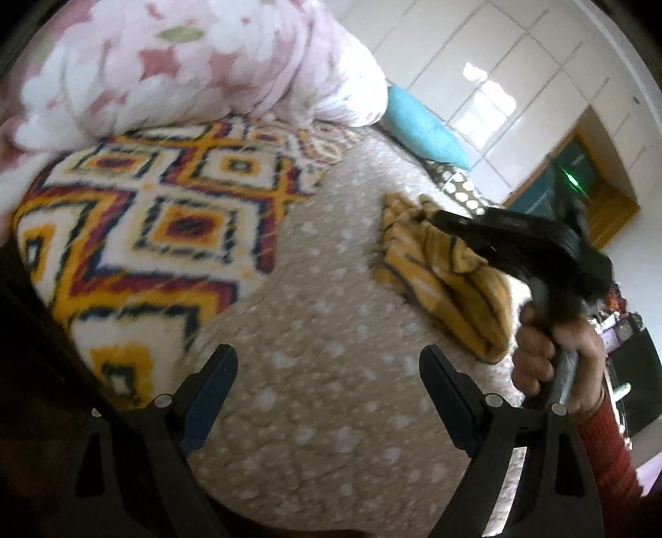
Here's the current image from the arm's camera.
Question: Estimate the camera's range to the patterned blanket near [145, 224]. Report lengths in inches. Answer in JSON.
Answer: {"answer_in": 6.1}

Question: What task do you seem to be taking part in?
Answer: It looks like handling or tidying the cloth and bedding on a bed with hand-held grippers.

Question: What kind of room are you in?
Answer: A bedroom

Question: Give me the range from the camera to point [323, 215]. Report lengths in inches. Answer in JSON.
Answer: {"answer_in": 11.2}

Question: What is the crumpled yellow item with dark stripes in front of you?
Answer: It is a crumpled piece of striped cloth.

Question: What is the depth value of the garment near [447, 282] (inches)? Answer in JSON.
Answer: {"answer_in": 10.3}

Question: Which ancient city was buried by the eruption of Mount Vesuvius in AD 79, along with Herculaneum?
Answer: Pompeii was buried by that eruption.

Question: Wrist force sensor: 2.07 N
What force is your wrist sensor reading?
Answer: My wrist force sensor is reading 2.07 N.

